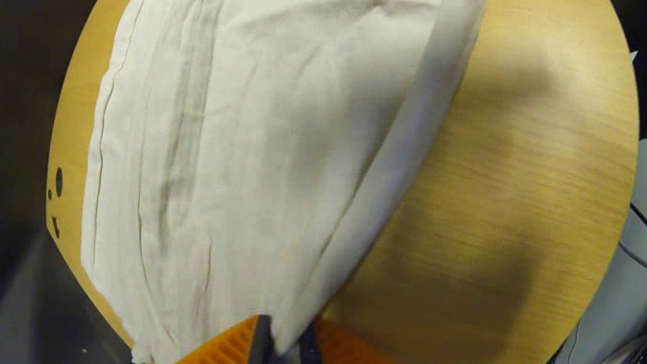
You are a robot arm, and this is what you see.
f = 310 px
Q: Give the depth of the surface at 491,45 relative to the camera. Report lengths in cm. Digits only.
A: 10.5
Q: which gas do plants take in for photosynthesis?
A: carbon dioxide
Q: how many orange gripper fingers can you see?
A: two
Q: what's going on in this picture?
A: a gripper with orange fingers is at the edge of a piece of off-white cloth lying on a yellowish wooden table.
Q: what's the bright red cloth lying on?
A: the cloth is off-white, not red, and it's on a wooden table
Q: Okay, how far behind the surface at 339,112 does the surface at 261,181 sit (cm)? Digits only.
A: 2.1
